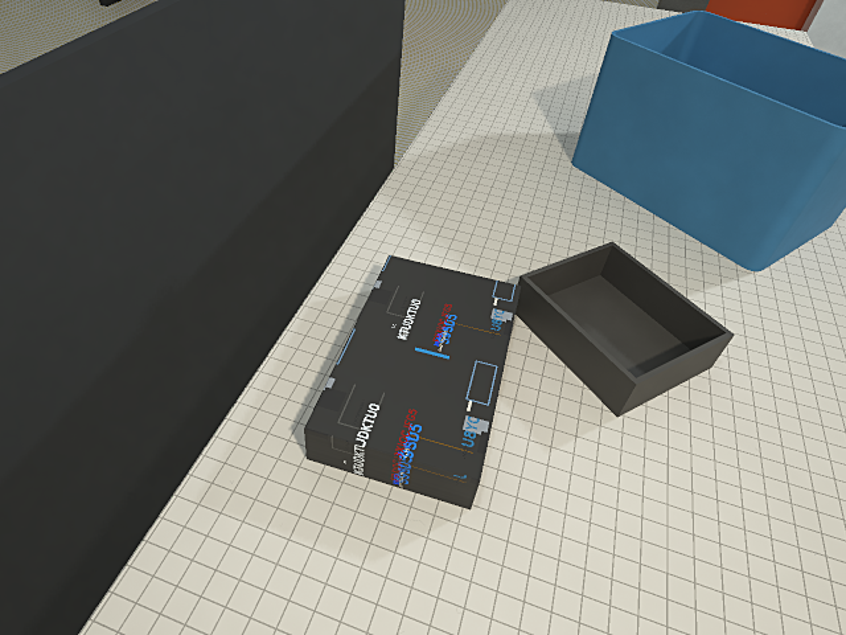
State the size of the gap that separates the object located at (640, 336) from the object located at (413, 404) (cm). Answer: 0.6 cm
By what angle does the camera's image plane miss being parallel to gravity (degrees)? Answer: 45 degrees
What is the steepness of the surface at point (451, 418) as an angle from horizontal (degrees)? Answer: 0 degrees
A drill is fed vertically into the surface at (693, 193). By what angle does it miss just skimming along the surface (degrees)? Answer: 0 degrees
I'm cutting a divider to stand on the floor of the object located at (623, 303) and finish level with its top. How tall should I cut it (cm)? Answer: 3.6 cm
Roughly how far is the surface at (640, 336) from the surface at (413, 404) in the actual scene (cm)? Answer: 23.2 cm
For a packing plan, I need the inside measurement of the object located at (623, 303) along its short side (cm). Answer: 10.1 cm
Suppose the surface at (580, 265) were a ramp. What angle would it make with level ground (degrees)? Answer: 89 degrees
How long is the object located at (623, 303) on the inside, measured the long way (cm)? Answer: 12.4 cm
